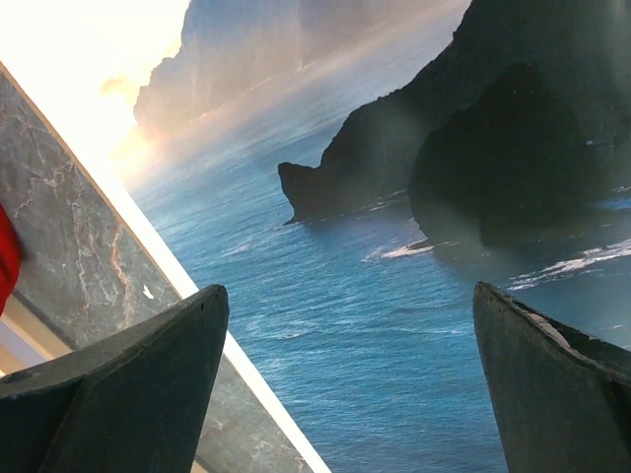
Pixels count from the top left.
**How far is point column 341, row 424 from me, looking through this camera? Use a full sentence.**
The distance from the camera to point column 341, row 424 is 10.3 in.

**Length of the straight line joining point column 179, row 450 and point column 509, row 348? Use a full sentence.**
The 3D distance between point column 179, row 450 and point column 509, row 348 comes to 3.5 in.

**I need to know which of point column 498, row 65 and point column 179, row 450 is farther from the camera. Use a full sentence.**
Between point column 498, row 65 and point column 179, row 450, the one lying at greater depth is point column 498, row 65.

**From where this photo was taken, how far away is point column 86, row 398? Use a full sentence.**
Point column 86, row 398 is at a depth of 2.9 in.

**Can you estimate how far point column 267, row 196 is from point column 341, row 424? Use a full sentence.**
From point column 341, row 424 to point column 267, row 196 it is 6.1 in.

